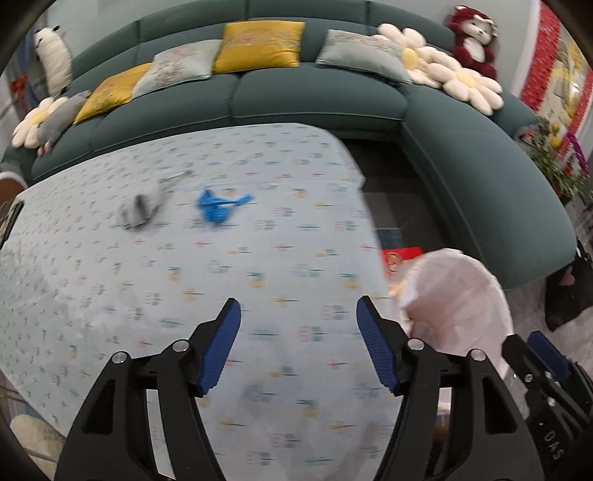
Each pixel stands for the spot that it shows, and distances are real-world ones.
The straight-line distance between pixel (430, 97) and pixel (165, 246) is 111 cm.
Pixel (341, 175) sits 33 cm from the camera.
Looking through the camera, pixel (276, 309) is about 22 cm away.
